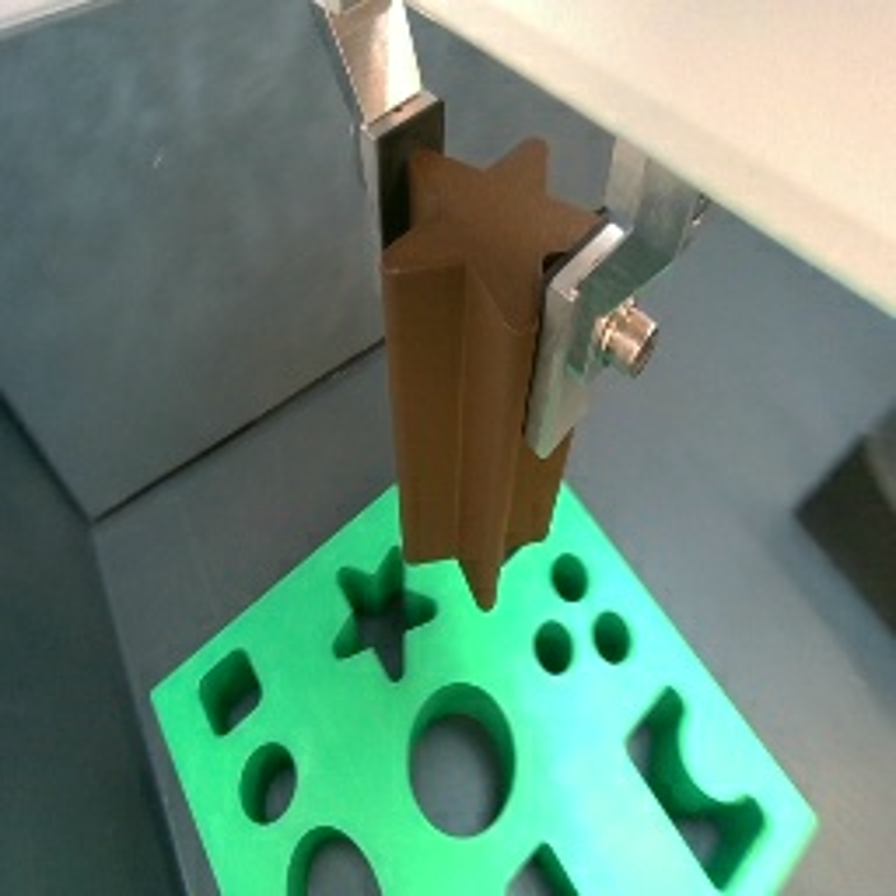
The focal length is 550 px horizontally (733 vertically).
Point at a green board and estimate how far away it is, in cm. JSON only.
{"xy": [614, 743], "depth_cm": 26.4}
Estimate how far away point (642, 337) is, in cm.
10.5
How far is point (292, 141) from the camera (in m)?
0.37
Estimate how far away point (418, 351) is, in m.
0.13
